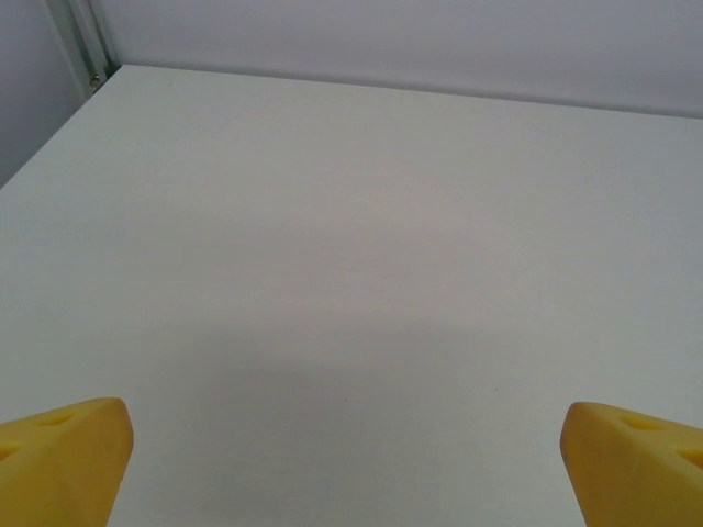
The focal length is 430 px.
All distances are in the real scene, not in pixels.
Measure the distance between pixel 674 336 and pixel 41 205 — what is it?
0.406 metres

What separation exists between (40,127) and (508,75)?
0.454 metres

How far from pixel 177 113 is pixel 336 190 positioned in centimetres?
16.7

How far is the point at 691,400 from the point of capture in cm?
22.1

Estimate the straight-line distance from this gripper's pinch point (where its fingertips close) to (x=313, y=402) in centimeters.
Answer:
12.3

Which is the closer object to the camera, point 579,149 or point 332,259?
point 332,259

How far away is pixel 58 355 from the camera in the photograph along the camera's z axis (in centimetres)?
21.9

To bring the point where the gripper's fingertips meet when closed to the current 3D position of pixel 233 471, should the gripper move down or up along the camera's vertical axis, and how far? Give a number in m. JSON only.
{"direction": "down", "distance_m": 0.057}

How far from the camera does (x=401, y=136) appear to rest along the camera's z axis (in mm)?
364

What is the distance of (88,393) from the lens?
206 mm

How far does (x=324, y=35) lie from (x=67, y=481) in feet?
1.468

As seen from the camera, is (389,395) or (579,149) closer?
(389,395)

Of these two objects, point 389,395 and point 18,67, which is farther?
point 18,67

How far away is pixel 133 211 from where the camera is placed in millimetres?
289

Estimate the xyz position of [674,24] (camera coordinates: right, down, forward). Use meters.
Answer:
(0.301, -0.219, 0.393)

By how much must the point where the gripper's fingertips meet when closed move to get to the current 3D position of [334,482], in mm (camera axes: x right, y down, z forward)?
(-8, 61, 94)

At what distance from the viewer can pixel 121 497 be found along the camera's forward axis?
17.9 centimetres

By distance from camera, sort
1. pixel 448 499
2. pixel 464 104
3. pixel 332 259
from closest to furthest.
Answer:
pixel 448 499 → pixel 332 259 → pixel 464 104

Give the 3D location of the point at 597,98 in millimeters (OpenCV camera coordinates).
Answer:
(261, -173, 447)

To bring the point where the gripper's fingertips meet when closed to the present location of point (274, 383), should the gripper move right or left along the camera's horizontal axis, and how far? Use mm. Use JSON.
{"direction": "left", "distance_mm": 39}

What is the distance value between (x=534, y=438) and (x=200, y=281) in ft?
0.646

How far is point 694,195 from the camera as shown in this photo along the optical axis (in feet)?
1.096

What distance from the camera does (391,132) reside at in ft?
1.205

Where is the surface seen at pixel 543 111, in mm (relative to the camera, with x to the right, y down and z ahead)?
(185, -144, 405)

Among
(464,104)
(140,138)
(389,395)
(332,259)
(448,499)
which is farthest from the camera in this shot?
(464,104)

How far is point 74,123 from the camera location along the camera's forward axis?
35.2 centimetres

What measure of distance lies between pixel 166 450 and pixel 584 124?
16.53 inches
